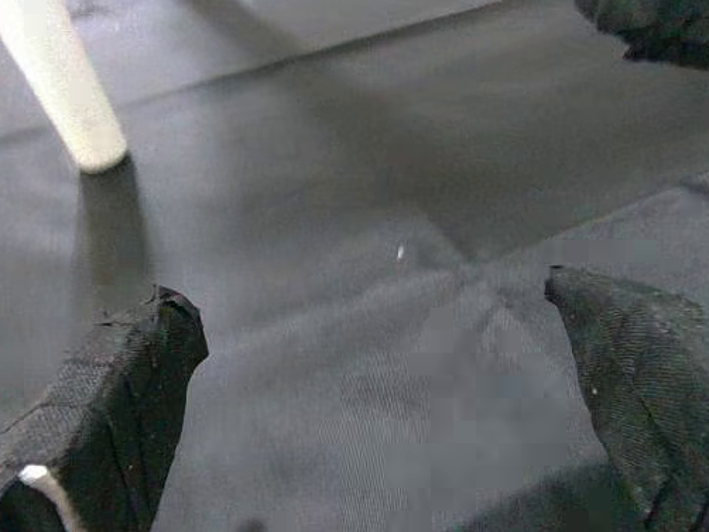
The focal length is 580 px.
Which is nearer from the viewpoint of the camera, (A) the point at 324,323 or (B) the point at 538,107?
(A) the point at 324,323

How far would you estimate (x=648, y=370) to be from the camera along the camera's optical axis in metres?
0.077

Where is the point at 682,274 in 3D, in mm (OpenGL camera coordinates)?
(113, -3, -197)

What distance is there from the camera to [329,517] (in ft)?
0.505

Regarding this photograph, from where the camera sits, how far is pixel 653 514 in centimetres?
7.8

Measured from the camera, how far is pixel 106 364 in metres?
0.074

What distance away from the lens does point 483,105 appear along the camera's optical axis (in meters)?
0.288

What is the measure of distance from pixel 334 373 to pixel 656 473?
0.118 meters

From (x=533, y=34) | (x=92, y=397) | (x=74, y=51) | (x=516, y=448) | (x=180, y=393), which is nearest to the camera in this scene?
(x=92, y=397)

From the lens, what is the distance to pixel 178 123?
0.308 metres

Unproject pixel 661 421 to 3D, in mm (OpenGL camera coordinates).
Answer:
(40, -20, -74)

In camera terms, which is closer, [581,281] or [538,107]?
[581,281]

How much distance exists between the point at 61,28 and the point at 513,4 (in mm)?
280

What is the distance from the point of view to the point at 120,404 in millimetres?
72

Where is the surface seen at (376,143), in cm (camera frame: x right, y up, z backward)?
(1.1, 5.9, -27.3)

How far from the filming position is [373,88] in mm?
312

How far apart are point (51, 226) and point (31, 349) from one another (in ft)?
0.237

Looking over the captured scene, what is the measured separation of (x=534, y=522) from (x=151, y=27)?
409mm

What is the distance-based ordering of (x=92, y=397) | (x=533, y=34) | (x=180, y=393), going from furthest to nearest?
(x=533, y=34) → (x=180, y=393) → (x=92, y=397)

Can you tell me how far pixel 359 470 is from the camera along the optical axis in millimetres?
162

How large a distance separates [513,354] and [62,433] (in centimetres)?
14.5

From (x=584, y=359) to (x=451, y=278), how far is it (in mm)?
111

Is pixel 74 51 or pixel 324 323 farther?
pixel 74 51
